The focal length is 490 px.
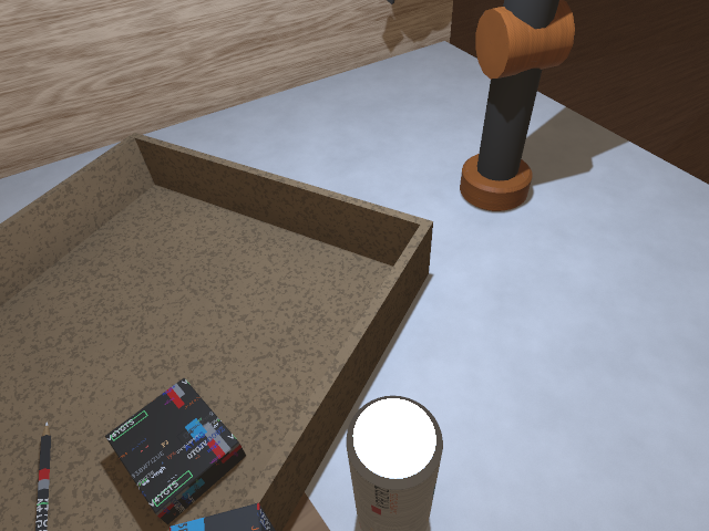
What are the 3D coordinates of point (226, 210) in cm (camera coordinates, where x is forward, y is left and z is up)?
(60.9, 16.0, 6.9)

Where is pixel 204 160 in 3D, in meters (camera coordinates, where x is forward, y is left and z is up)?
(0.565, 0.174, 0.122)

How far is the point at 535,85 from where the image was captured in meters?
0.491

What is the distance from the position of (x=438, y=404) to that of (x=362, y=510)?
0.138 m

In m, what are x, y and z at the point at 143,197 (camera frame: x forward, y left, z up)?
(0.637, 0.276, 0.089)

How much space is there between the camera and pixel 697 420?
39.8cm

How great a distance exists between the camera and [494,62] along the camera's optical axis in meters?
0.471

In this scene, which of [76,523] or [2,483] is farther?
[2,483]

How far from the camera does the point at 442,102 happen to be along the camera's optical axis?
0.770 metres

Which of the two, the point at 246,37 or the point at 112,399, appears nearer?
the point at 112,399

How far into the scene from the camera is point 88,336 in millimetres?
486

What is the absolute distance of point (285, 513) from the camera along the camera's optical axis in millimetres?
352

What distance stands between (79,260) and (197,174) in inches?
6.60

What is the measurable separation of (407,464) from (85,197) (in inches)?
19.65

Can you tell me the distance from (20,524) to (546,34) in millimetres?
597

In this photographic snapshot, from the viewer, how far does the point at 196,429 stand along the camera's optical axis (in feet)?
1.257

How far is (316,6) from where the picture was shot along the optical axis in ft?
2.496

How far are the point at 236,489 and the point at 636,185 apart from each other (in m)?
0.569

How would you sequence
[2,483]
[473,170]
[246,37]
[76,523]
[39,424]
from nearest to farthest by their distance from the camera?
[76,523] < [2,483] < [39,424] < [473,170] < [246,37]

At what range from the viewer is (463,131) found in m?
0.710

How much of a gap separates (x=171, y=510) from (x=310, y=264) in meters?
0.270

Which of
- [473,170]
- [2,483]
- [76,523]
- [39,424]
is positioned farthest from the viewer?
[473,170]

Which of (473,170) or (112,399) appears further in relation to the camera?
(473,170)
